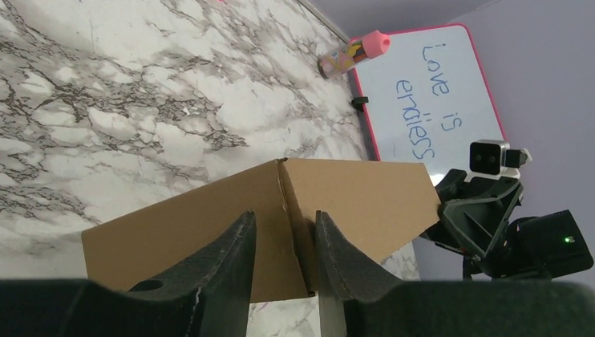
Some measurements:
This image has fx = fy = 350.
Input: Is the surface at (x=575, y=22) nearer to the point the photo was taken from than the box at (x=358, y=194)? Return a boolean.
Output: False
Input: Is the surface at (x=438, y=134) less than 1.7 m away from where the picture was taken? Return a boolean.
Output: True
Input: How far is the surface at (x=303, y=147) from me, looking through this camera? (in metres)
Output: 0.533 m
